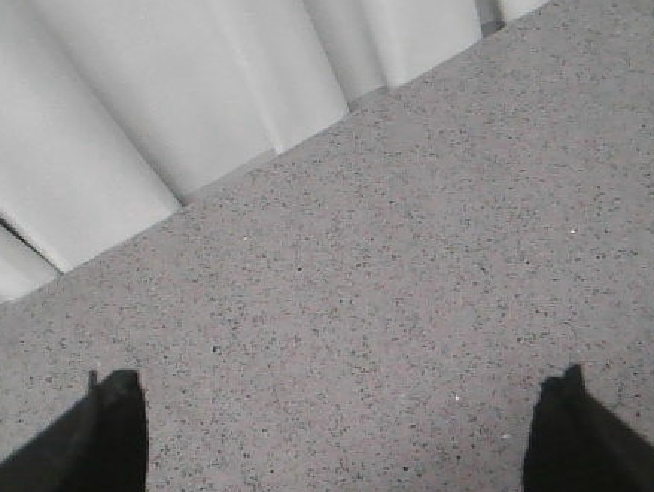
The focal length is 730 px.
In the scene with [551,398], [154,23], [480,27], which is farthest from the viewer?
[480,27]

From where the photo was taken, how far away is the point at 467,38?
0.61 metres

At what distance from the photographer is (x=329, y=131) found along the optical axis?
0.60m

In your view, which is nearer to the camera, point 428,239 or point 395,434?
point 395,434

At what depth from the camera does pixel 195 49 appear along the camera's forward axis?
50.4 centimetres

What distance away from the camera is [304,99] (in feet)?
1.84

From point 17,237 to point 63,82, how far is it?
0.13 metres

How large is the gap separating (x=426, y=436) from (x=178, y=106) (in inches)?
11.45

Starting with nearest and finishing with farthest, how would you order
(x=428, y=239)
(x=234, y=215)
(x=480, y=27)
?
(x=428, y=239)
(x=234, y=215)
(x=480, y=27)

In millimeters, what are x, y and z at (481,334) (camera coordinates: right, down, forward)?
(98, 56, 465)

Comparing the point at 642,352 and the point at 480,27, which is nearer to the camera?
the point at 642,352

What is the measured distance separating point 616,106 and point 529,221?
120 mm

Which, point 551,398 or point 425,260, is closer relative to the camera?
point 551,398

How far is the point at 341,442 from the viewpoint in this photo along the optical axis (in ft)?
1.47

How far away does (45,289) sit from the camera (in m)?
0.58

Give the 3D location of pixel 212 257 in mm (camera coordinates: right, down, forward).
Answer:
(-86, 8, 554)

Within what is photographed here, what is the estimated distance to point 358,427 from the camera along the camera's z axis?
1.483 feet

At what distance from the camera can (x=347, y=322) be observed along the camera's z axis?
494 millimetres

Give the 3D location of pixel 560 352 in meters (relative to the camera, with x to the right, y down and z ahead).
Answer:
(0.141, 0.064, 0.446)

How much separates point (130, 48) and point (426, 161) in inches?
8.95

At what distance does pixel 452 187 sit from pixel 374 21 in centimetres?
13.9

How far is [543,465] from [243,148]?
50.1 centimetres

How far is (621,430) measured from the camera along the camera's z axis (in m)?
0.10
